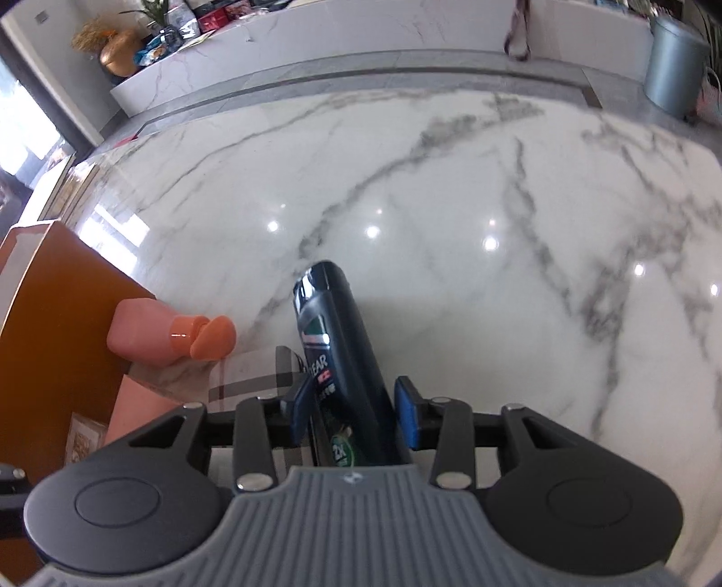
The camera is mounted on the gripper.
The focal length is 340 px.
depth separation pixel column 378, row 437 to pixel column 381, row 227	11.7 cm
more remote of pixel column 502, row 72 and pixel column 543, row 393	Pixel column 502, row 72
pixel column 372, row 561 distance to camera	3.8 cm
pixel column 381, row 227 to pixel column 543, row 393 straight line	15.3 cm
camera range to pixel column 626, row 284	17.3 cm
pixel column 516, row 471 camera depth	5.7 cm
dist pixel column 516, row 471 to pixel column 372, row 561	3.6 cm
